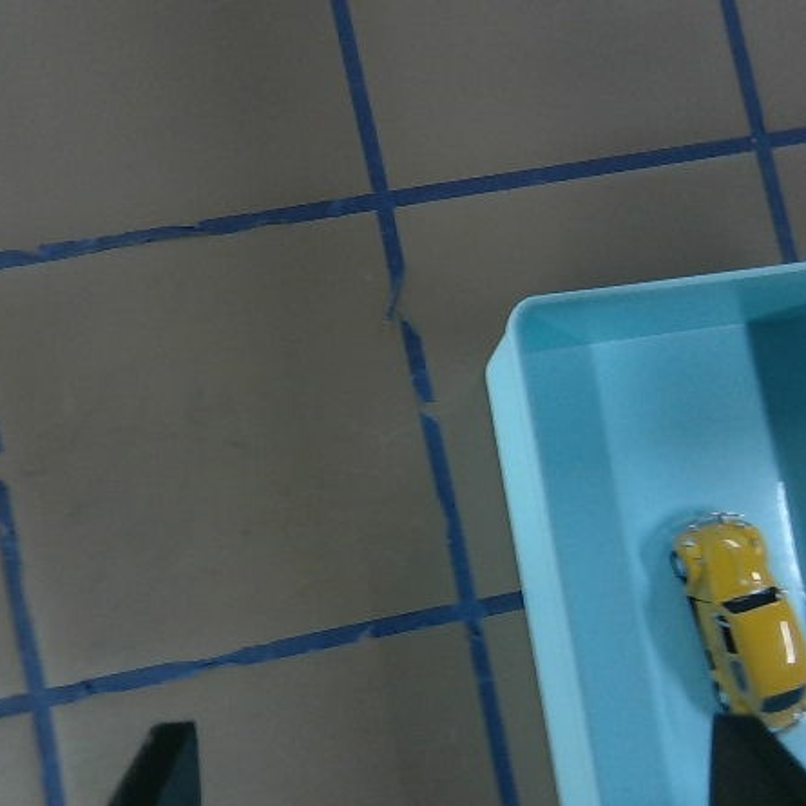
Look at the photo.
### What's the approach distance from the fingertips to the car? Tell me briefly.
Estimated 271 millimeters.

